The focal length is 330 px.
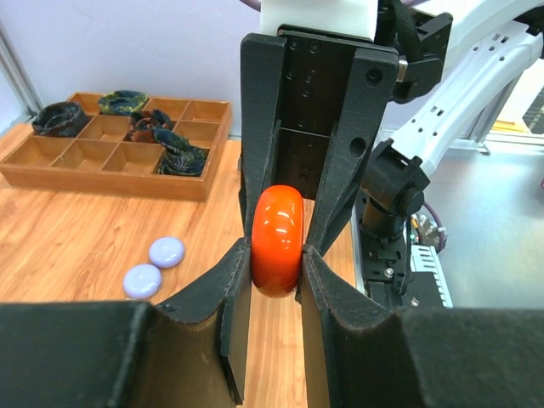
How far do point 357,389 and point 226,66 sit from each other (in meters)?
0.719

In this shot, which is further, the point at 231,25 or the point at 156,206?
the point at 231,25

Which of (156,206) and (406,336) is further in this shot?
(156,206)

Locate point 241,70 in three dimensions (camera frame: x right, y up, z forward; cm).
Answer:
(-1.7, 6.6, 16.1)

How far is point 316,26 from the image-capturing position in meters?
0.164

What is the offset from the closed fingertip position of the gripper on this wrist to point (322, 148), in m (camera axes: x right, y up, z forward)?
(0.027, 0.052, 0.043)

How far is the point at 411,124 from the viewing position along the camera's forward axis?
42.8cm

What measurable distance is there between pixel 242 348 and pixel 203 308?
0.042 metres

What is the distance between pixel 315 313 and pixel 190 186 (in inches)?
19.35

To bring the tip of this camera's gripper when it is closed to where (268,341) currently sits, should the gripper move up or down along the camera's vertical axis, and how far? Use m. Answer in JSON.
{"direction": "down", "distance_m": 0.146}

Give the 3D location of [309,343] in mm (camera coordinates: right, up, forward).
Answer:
(9, -39, 93)

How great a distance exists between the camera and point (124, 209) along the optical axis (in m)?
0.549

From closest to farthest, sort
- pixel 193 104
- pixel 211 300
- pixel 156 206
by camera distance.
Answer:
pixel 211 300, pixel 156 206, pixel 193 104

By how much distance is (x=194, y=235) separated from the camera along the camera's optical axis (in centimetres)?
51.8

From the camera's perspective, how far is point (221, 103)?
2.334ft

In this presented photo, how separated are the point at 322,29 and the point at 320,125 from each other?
4.8cm

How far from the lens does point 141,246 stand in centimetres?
49.6

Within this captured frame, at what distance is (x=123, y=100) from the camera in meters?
0.684

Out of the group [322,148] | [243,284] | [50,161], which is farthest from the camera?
[50,161]

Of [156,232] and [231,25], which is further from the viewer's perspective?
[231,25]

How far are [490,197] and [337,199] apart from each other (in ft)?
1.876

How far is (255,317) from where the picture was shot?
426mm

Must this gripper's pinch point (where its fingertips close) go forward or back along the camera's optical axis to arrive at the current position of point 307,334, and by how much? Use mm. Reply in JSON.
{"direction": "back", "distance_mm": 49}

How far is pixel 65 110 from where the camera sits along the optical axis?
62.5cm

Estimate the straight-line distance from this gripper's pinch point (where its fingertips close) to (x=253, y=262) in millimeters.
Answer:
22

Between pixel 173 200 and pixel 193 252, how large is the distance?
4.70 inches

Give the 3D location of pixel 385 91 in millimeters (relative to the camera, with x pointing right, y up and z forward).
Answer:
(50, 54, 154)
